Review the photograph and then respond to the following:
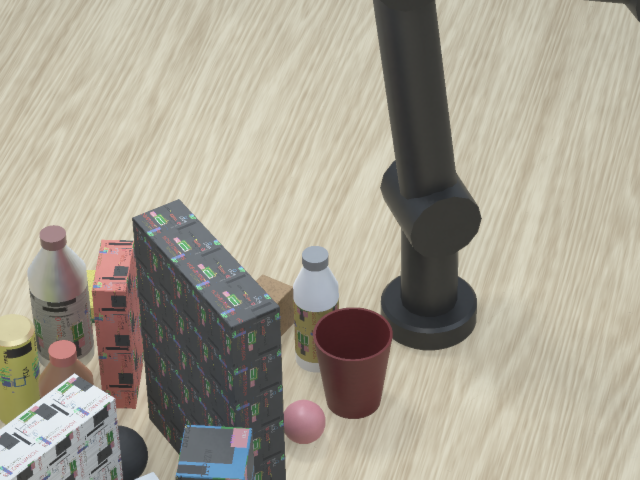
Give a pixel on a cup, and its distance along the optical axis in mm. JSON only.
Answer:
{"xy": [353, 359], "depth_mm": 2737}

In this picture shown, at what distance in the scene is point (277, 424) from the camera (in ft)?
8.576

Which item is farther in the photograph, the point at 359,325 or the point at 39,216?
the point at 39,216

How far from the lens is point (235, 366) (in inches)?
99.41

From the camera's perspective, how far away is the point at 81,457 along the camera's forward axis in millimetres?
2553

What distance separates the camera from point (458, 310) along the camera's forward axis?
9.509 feet

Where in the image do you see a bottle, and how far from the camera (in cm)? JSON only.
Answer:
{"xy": [312, 303], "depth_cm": 280.3}

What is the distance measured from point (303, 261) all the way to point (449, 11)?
749 mm

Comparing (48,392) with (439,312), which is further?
(439,312)

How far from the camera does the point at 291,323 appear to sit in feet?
9.617

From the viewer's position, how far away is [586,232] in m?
3.057

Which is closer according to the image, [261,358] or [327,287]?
[261,358]

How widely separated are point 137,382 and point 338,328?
9.50 inches

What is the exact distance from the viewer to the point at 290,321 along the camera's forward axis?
115.23 inches

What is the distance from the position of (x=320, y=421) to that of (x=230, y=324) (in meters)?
0.306

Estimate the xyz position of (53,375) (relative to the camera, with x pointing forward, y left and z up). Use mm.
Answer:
(2690, 291, -148)

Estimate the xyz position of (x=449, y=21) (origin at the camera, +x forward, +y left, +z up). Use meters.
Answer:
(3.405, -0.179, 0.302)

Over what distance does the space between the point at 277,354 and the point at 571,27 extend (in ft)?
3.319

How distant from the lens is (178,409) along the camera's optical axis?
2718 millimetres
